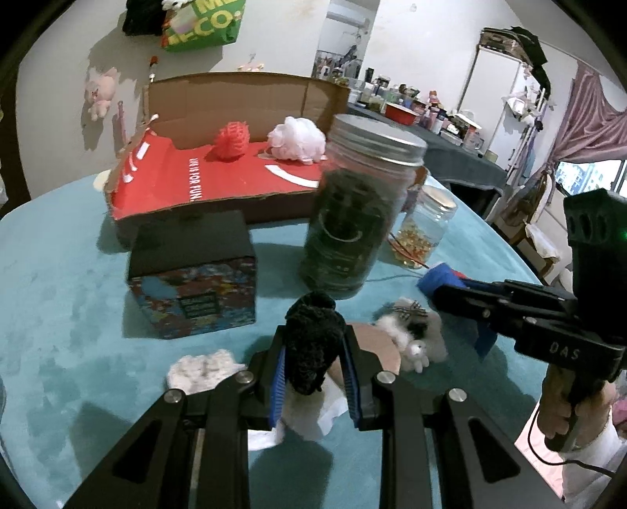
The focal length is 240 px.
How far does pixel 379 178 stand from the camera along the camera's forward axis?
4.54 inches

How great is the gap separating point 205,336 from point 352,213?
0.121m

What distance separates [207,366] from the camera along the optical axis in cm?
10.7

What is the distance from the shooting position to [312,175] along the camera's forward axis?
1.071 ft

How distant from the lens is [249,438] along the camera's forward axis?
0.090m

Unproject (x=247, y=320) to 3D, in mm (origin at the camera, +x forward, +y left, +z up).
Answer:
(152, 44, -32)

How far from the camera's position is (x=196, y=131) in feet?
1.068

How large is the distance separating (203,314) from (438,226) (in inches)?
8.05

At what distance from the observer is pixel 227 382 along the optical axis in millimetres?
74

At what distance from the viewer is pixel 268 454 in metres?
0.102

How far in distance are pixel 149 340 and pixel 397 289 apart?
205 millimetres

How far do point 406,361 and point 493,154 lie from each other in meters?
1.805

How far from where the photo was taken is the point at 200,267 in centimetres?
10.3

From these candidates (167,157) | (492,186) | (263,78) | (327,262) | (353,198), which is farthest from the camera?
(492,186)

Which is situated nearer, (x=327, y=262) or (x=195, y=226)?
(x=195, y=226)

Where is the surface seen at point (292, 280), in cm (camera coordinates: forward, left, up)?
(19.2, 1.7, -0.7)

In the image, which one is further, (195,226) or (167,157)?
(167,157)
